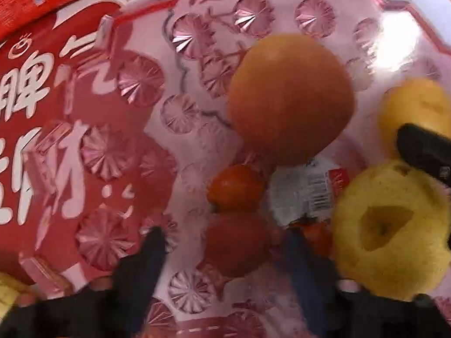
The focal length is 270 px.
Which is larger in real life: the brown round fruit at (236, 239) or the orange-yellow fruit at (292, 102)?
orange-yellow fruit
In this photo, would you say the brown round fruit at (236, 239) is down or up from the orange-yellow fruit at (292, 102)?
down
